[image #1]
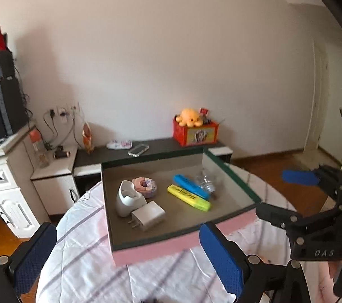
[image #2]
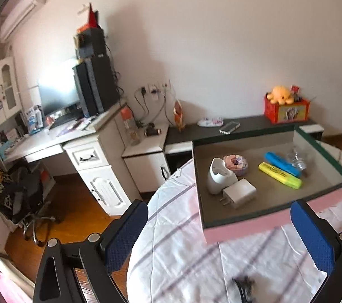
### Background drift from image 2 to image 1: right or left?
left

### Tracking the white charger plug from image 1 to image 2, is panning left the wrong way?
yes

